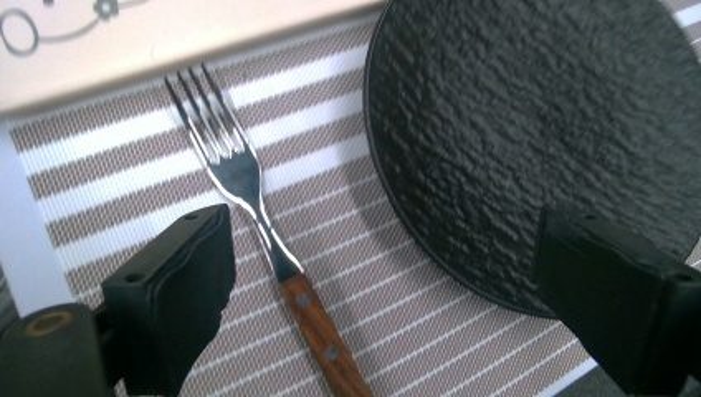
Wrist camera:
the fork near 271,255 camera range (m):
0.17
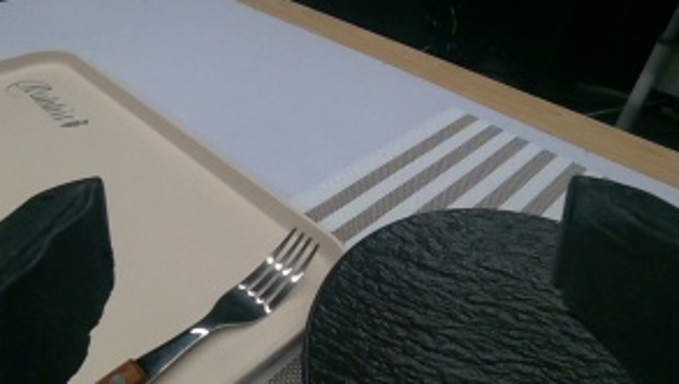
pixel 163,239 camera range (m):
0.28
